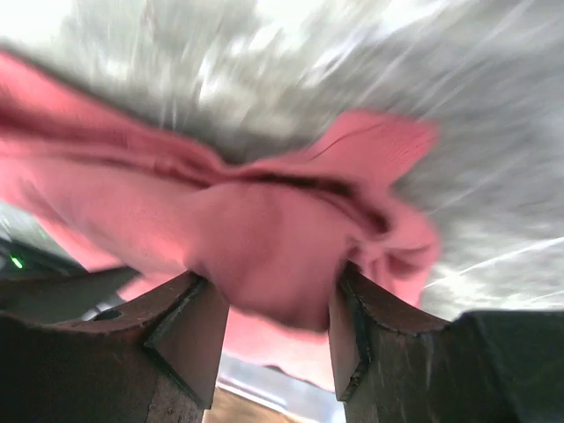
Which one is more in the foreground, the spot at (x=528, y=301) or the spot at (x=44, y=25)? Return JSON.
=> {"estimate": "spot at (x=44, y=25)"}
Give the depth of the spot at (x=177, y=108) relative to the camera. Answer in centimeters. No need to be exact. Return JSON.
=> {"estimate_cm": 15}
The spot at (x=278, y=66) and the spot at (x=223, y=185): which is further from the camera? Return JSON.
=> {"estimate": "spot at (x=223, y=185)"}
In the actual world, the spot at (x=44, y=25) is how far from the spot at (x=177, y=108) (centimeters)? No need to be exact. Return JSON.
=> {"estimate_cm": 6}
How far is the spot at (x=209, y=353) from me, looking through this camera (centimeters)? No need to be exact. Return JSON.
=> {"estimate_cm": 11}
Depth to the spot at (x=159, y=115), please. Answer in centimeters. No need to be exact. Return JSON.
=> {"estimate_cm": 15}
